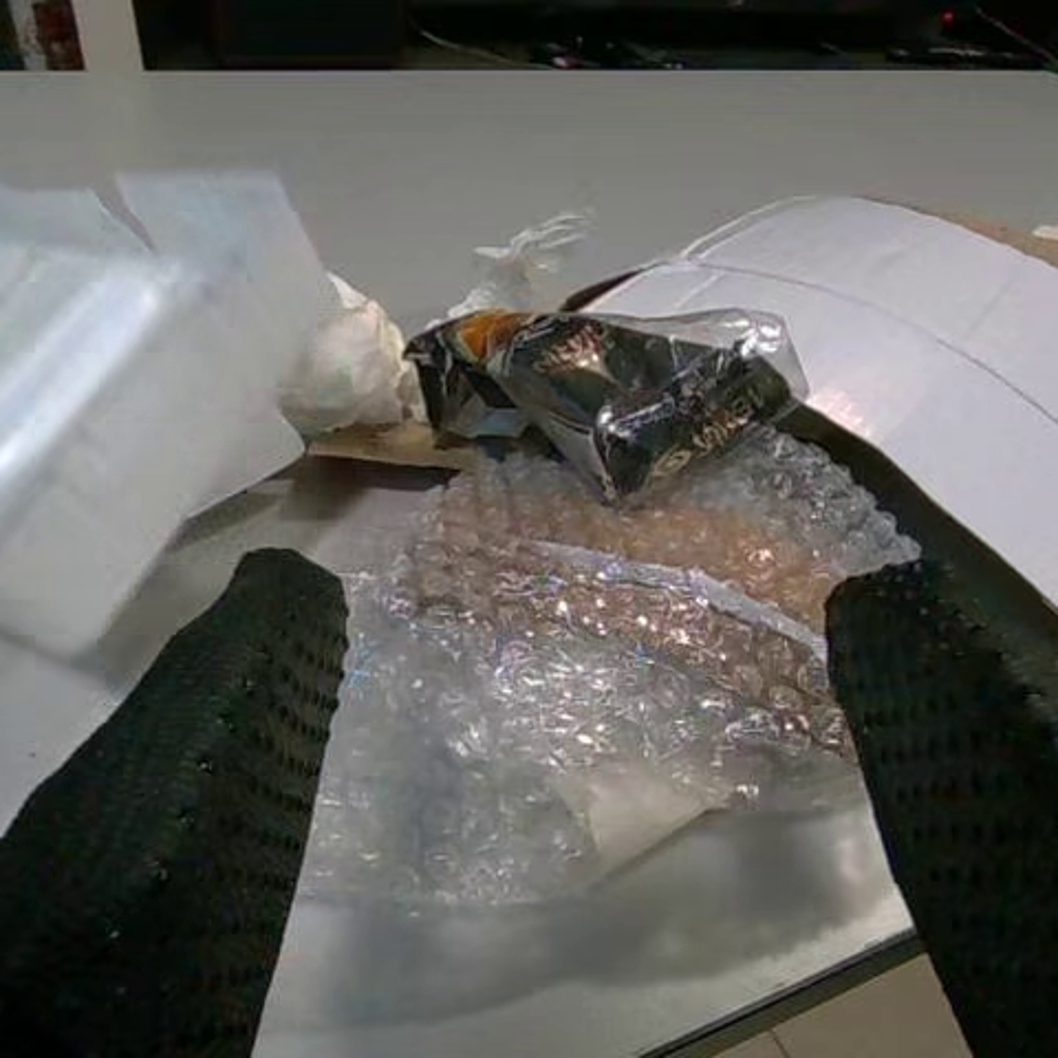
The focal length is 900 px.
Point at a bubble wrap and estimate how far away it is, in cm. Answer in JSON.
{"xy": [580, 673], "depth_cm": 14.6}
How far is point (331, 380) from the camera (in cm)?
20.8
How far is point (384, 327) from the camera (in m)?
0.222
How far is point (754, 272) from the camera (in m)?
0.262
